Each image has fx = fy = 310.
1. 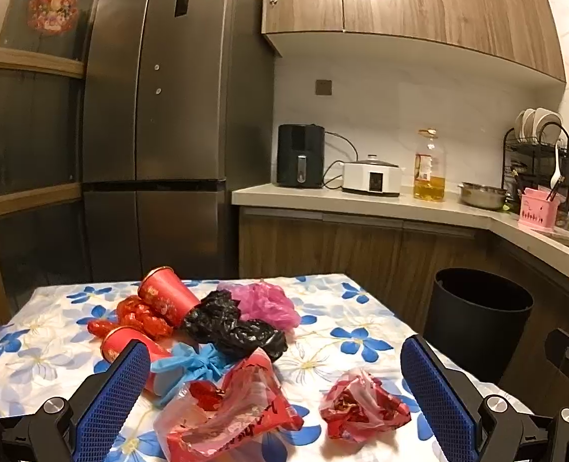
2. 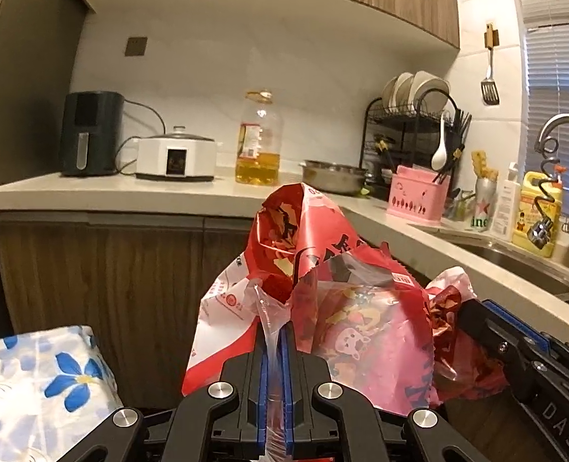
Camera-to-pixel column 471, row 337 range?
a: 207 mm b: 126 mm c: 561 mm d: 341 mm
b: 126 mm
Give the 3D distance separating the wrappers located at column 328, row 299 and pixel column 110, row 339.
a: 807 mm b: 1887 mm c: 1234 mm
a: 807 mm
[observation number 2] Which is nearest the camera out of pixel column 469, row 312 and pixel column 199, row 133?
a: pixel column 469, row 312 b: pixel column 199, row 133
a: pixel column 469, row 312
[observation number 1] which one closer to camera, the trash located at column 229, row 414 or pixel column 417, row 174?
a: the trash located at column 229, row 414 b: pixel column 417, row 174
a: the trash located at column 229, row 414
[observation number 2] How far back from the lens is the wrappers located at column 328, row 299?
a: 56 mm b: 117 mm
b: 117 mm
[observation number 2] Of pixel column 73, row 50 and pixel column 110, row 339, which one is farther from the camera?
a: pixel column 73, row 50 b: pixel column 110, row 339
a: pixel column 73, row 50
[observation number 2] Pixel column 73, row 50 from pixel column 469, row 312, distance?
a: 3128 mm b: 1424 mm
b: 1424 mm
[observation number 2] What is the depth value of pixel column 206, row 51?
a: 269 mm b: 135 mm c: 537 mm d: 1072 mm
d: 1072 mm
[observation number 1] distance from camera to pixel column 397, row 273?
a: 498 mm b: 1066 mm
b: 1066 mm
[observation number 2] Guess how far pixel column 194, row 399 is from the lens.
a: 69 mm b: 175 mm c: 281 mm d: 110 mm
a: 69 mm
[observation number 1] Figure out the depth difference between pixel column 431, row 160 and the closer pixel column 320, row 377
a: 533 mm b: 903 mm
b: 903 mm
